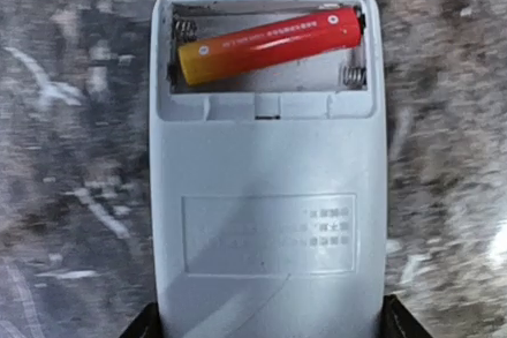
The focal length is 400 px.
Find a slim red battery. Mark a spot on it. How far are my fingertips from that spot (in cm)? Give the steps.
Where the fingertips would meet: at (272, 320), depth ~ 9.2 cm
Slim red battery: at (207, 60), depth ~ 8.9 cm
Ahead = object depth - fingertip depth = 8.9 - 9.2 = -0.3 cm
Right of the fingertips ~ -1.5 cm
Down from the fingertips ~ -6.5 cm
Distance = sqrt(ahead**2 + right**2 + down**2) = sqrt((-0.3)**2 + (-1.5)**2 + (-6.5)**2) = 6.7 cm
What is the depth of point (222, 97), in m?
0.085
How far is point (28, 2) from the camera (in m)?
0.179
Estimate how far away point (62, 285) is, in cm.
24.0
